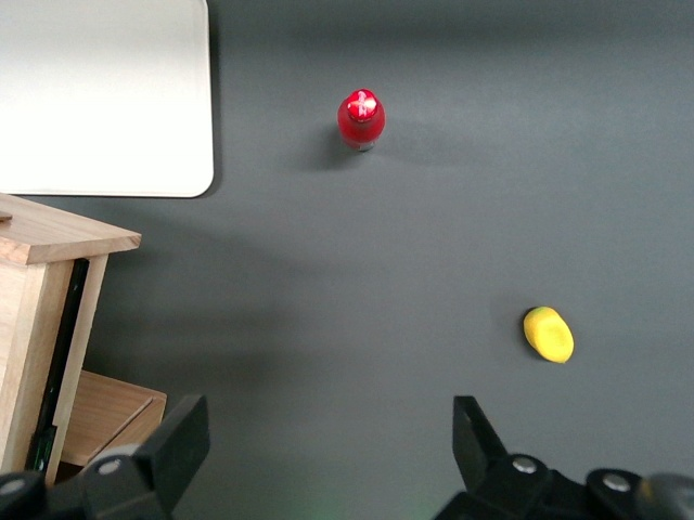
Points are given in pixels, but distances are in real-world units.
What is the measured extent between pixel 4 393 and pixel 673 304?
31.49 inches

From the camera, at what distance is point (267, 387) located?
2.032 ft

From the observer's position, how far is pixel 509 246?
0.586m

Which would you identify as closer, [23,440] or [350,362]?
[23,440]

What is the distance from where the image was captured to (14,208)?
1.283 feet

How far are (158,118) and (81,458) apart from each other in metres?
0.423

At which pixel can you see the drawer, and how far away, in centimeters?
[49, 244], 30.7 centimeters

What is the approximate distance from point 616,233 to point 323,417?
501 mm

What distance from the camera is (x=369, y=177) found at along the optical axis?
56.8cm

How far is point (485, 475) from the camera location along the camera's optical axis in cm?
10.3

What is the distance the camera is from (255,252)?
585 millimetres

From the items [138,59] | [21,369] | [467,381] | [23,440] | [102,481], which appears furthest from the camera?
[467,381]

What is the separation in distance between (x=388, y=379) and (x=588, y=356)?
29.8cm

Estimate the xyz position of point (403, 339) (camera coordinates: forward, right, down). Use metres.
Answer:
(0.608, 0.076, 0.115)

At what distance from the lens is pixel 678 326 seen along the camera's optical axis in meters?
0.609

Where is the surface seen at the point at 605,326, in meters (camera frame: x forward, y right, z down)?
(0.608, 0.372, 0.097)

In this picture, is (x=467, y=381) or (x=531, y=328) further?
(x=467, y=381)

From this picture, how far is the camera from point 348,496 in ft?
2.139
